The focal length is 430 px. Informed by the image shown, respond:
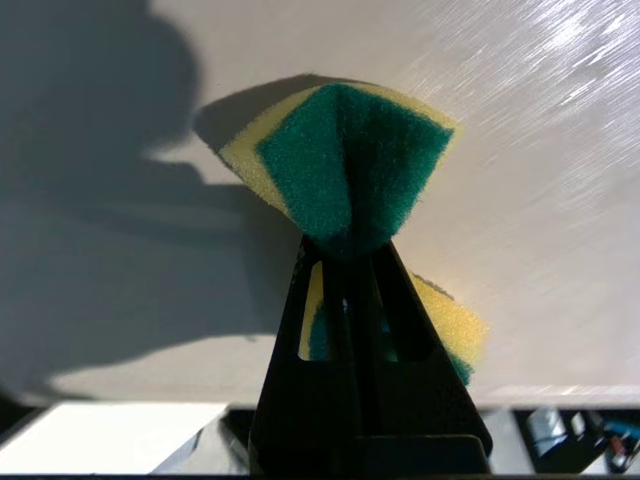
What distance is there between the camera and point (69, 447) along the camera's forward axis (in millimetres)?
304

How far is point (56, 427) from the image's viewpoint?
29.7 centimetres

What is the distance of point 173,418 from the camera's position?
1.123 feet

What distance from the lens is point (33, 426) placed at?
0.948ft

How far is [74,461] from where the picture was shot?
0.31 meters

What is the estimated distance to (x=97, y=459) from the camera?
0.32 meters

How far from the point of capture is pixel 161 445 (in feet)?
1.12
